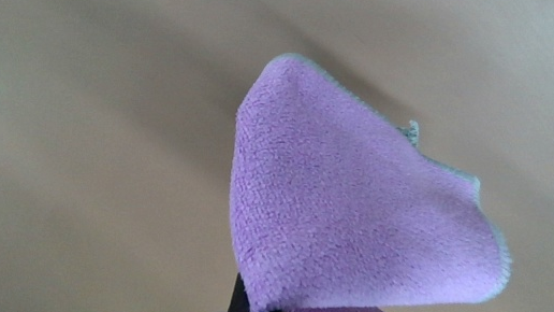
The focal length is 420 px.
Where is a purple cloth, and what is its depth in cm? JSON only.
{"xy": [347, 220], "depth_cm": 18.5}
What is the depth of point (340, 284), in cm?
16.9
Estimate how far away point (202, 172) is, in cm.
47.3
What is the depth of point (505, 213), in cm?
36.2
